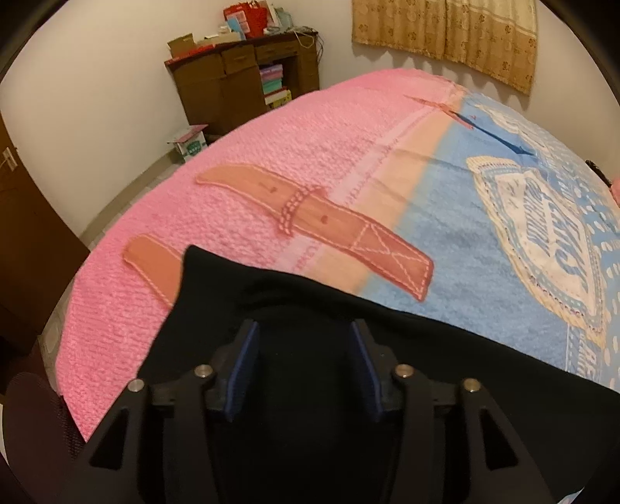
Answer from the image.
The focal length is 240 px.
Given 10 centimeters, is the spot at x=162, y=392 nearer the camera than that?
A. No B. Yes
B. Yes
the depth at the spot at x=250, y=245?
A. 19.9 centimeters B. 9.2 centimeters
A. 19.9 centimeters
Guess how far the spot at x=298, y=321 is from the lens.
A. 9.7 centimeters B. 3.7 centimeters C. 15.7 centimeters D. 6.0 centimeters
C. 15.7 centimeters
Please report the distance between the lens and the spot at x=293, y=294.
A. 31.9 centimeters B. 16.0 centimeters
B. 16.0 centimeters
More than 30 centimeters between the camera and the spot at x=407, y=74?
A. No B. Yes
B. Yes
